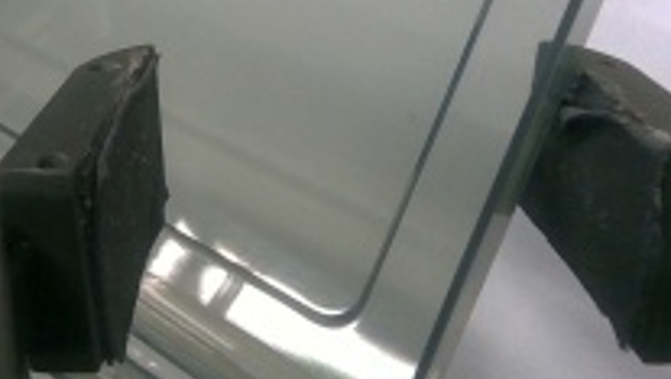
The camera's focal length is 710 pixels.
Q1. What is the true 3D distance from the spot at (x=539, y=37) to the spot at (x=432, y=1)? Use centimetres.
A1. 2.8

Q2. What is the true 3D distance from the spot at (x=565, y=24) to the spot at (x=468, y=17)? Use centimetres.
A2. 2.0

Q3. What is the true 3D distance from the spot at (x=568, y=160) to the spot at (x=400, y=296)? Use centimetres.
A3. 4.8

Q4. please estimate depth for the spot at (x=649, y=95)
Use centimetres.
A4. 8.4

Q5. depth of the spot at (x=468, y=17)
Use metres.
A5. 0.138

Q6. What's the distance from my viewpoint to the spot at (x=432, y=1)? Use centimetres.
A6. 14.2

